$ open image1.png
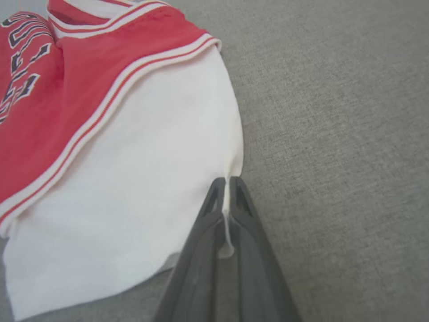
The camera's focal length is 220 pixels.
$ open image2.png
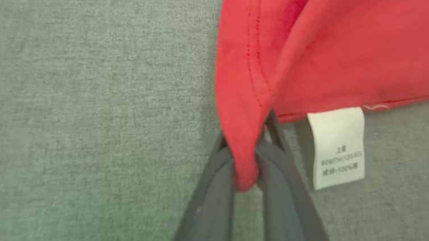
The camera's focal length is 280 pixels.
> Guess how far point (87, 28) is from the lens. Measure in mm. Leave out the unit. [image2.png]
134
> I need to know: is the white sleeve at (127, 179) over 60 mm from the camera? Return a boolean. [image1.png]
True
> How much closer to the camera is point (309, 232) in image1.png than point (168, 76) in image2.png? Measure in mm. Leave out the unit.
43
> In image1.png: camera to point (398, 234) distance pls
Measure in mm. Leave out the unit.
73
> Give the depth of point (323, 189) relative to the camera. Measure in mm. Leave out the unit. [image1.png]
88
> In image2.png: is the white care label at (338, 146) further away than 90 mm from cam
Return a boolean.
True
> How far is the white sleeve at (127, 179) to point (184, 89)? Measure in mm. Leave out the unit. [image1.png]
63
